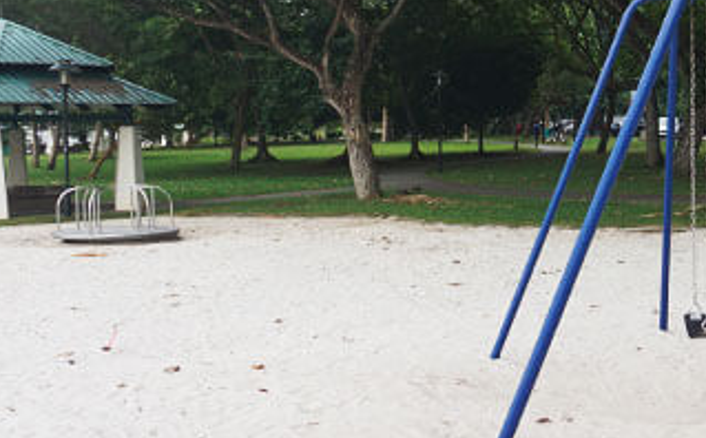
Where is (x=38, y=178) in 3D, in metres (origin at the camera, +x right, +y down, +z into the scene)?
(-12.31, -1.64, 37.05)

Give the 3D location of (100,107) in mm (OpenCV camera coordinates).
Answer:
(-5550, -2479, 20649)

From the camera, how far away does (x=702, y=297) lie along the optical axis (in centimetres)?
925

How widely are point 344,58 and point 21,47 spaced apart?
11.1 meters

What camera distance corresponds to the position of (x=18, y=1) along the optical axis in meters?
42.1

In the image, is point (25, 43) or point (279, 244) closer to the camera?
point (279, 244)

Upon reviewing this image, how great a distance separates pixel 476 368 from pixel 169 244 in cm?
865

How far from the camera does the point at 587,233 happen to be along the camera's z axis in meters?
4.59

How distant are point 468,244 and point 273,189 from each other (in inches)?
515

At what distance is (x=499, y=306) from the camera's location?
30.2 feet

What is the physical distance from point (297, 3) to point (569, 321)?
2267 centimetres

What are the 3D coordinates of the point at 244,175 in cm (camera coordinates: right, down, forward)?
(-376, -153, 3263)

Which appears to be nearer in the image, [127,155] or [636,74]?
[127,155]

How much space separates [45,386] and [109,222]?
1156 cm

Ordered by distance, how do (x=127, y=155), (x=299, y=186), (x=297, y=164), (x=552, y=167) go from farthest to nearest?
(x=297, y=164), (x=552, y=167), (x=299, y=186), (x=127, y=155)

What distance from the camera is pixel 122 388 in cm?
668

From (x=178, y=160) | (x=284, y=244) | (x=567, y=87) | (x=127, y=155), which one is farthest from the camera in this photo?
(x=567, y=87)

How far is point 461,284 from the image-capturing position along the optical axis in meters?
10.5

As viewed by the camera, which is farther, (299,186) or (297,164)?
(297,164)

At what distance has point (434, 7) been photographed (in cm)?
2980

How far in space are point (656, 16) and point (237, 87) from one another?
48.1ft

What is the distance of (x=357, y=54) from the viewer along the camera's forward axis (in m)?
21.1

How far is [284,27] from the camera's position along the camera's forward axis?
93.2 ft
